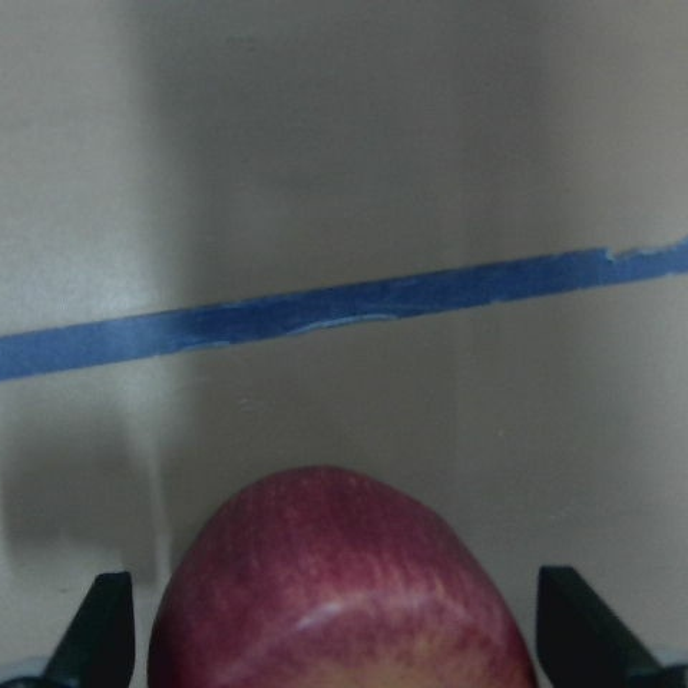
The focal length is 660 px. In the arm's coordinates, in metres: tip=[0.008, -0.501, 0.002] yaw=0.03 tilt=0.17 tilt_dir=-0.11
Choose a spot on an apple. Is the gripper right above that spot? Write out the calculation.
Apple: pixel (341, 586)
Where the gripper would land: (330, 585)
Error right in the picture: about -0.005 m
Error up in the picture: about 0.017 m
Picture right, in the arm's axes = (cos(yaw), sin(yaw)) = (cos(0.03), sin(0.03)) = (1.000, 0.030)
Picture up, in the arm's axes = (-sin(yaw), cos(yaw)) = (-0.030, 1.000)
Move = error right * picture right + error up * picture up = -0.005 * (1.000, 0.030) + 0.017 * (-0.030, 1.000) = (-0.006, 0.017) m
New position = tip + move = (0.008, -0.501) + (-0.006, 0.017) = (0.002, -0.484) m
Distance to move = sqrt((-0.006)^2 + 0.017^2) = 0.018 m
Lined up (within 0.02 m)? 0.018 < 0.02, so yes
